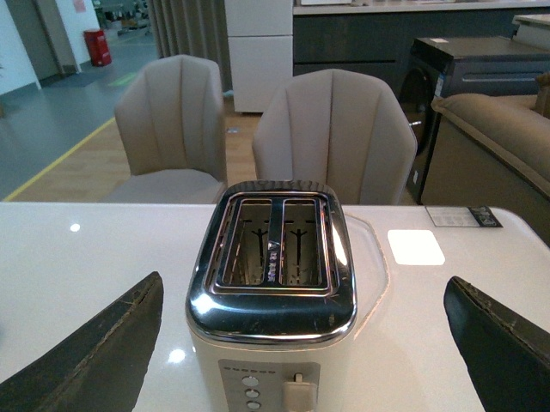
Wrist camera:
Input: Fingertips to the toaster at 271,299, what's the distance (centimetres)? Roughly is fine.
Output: Around 20 centimeters
